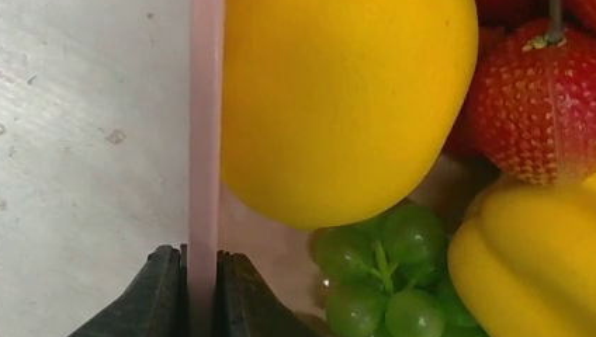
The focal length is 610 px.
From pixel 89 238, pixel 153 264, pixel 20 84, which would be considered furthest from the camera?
pixel 89 238

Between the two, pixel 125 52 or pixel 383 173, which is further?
pixel 125 52

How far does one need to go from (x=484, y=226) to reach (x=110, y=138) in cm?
11.2

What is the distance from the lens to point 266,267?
0.208m

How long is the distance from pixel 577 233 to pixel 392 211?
0.054 m

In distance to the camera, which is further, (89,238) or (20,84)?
(89,238)

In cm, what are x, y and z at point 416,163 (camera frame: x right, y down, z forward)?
(2.6, -0.1, 14.3)

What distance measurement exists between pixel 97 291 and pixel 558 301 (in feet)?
0.465

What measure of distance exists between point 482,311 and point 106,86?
0.126m

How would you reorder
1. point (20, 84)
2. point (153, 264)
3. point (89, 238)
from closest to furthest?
1. point (153, 264)
2. point (20, 84)
3. point (89, 238)

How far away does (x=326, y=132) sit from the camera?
13.2cm

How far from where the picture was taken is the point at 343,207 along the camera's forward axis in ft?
0.477

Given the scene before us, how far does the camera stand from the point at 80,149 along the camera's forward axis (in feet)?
0.614

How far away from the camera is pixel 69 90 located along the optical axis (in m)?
0.180

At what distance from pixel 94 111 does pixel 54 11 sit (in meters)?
0.032

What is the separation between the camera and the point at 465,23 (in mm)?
138

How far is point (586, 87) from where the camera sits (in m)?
0.138

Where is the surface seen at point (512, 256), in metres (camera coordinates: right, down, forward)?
(0.052, 0.022, 0.158)

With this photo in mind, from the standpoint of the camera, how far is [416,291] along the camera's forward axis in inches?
7.51

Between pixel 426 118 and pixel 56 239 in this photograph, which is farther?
pixel 56 239

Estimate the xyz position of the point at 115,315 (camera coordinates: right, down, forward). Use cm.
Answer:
(-2.9, 2.3, 9.3)

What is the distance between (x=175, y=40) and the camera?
0.184 metres
